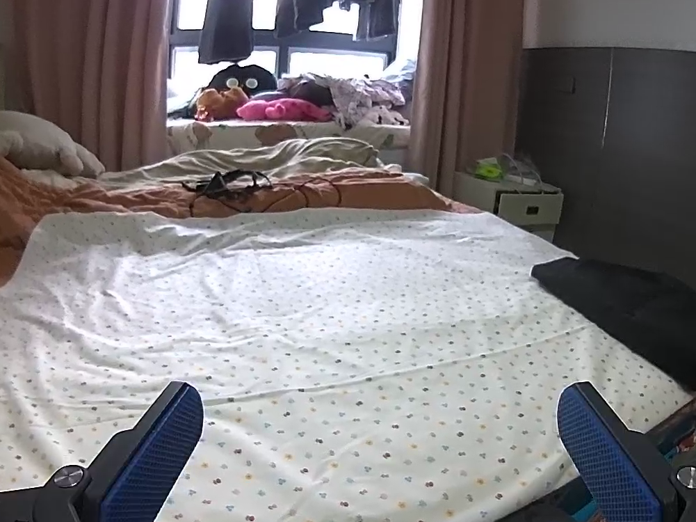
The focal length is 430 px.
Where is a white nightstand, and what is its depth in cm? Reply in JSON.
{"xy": [533, 207], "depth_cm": 190.8}
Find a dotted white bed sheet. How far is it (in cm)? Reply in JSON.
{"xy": [379, 367], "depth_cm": 53.4}
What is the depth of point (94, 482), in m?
0.065
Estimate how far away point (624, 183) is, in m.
1.628
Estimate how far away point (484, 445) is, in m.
0.404
